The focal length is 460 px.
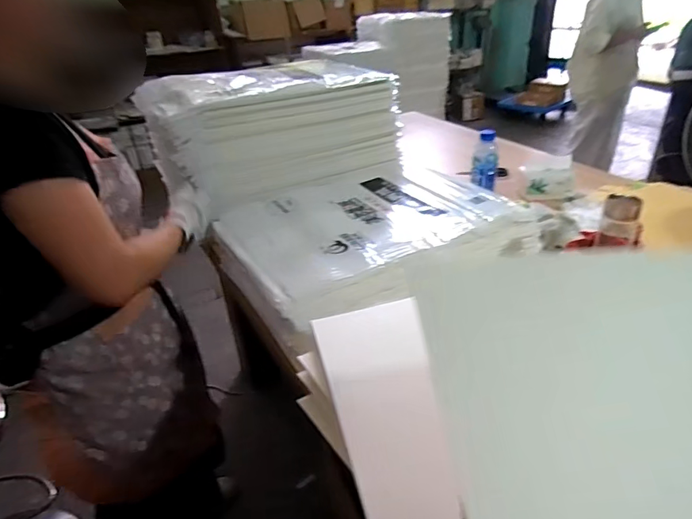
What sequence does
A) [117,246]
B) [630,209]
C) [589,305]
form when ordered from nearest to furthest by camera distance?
[589,305] → [117,246] → [630,209]

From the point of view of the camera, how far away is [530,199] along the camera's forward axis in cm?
129.5

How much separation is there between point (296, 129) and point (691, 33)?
1.856 metres

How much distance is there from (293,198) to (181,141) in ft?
0.920

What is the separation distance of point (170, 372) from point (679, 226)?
4.464 ft

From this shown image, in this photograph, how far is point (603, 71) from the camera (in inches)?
92.98

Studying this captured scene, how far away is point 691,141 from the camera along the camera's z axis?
1.277 meters

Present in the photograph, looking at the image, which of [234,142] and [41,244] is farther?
[234,142]

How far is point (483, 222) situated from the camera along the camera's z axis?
3.189 feet

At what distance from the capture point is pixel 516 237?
3.320 ft

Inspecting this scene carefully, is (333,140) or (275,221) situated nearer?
(275,221)

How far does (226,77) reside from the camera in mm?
1260

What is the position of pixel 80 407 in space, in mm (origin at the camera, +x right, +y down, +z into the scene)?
(-459, 256, 836)

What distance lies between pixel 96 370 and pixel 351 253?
0.489m

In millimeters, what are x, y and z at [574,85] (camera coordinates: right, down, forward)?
(1249, -951, 2448)

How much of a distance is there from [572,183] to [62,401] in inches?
51.96

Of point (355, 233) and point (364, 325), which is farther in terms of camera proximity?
point (355, 233)

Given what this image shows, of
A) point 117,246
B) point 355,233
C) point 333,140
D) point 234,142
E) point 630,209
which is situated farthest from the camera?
point 333,140

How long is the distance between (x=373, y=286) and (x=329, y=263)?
0.100m

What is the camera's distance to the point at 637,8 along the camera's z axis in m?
2.262

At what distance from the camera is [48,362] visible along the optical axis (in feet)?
2.595

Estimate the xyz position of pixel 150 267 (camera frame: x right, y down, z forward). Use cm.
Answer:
(-30.5, 1.2, 74.9)

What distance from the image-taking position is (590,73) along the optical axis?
2.378m
